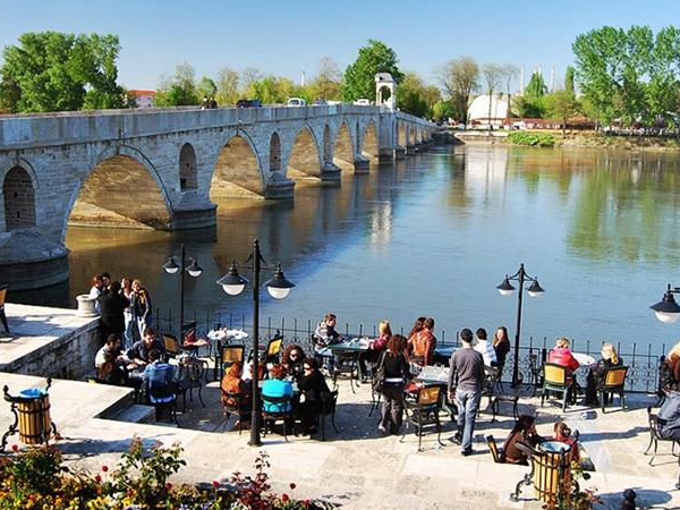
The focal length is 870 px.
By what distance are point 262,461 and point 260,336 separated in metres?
8.93

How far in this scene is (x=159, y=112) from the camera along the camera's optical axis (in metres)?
26.3

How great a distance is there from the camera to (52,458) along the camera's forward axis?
648 centimetres

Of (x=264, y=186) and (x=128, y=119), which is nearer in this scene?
(x=128, y=119)

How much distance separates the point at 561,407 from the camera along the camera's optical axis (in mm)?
9921

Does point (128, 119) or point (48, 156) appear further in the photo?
point (128, 119)

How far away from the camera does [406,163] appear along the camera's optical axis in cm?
6264

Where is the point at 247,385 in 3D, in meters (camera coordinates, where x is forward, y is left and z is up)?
(8.65, 0.92, -1.30)

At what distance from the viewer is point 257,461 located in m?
7.29

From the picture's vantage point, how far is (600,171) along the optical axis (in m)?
55.4

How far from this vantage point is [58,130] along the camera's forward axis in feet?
67.2

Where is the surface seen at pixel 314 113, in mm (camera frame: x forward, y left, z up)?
(45622, 1337, 7395)

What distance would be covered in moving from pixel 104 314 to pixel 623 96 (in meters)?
73.3

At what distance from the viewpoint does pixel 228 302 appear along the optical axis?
19.3 m

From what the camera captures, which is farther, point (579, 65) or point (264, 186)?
point (579, 65)

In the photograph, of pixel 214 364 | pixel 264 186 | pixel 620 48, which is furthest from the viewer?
pixel 620 48

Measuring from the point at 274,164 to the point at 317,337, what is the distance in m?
28.7

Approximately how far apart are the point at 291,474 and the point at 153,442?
1.36 meters

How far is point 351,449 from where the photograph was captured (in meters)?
8.18

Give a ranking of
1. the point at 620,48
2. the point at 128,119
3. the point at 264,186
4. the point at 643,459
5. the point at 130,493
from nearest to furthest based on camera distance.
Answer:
the point at 130,493, the point at 643,459, the point at 128,119, the point at 264,186, the point at 620,48

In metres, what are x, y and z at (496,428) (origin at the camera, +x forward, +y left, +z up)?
(9.07, -1.63, -1.81)

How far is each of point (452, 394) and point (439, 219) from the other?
24.0 meters

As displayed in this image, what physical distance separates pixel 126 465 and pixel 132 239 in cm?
2053
